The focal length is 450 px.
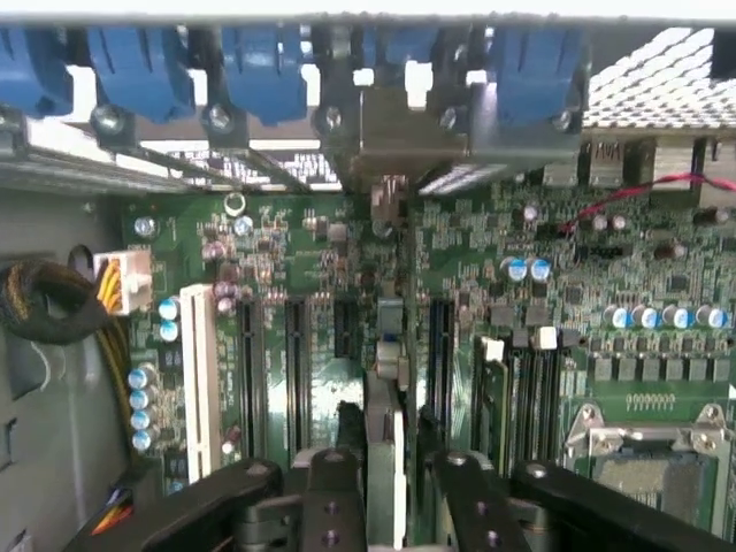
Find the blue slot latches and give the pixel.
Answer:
(265,70)

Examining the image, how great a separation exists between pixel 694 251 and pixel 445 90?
0.172 m

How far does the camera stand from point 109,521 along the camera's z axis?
0.565 feet

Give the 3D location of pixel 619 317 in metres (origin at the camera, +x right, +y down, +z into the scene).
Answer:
(0.106, 0.015, 0.190)

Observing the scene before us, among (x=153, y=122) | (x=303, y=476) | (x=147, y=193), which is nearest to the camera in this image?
(x=153, y=122)

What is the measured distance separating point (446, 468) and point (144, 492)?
14.7 centimetres

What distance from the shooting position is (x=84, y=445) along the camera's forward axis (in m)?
0.176

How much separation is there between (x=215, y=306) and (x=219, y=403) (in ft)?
0.142

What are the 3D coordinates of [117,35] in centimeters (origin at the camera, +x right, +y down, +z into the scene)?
(-3.6, -3.5, 6.4)

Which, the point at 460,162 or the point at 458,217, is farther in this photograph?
the point at 458,217

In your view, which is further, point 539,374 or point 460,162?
point 539,374

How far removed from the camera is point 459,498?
88 millimetres

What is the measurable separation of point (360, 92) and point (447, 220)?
11.6 centimetres

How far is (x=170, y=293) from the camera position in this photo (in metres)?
0.193

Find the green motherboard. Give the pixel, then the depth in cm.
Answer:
(288, 248), 19.2 cm

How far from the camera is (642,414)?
0.659ft

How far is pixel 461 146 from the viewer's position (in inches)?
3.31

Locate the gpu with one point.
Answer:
(385, 443)

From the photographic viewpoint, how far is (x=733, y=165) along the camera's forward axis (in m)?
0.161

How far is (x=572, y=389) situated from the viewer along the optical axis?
0.200 meters
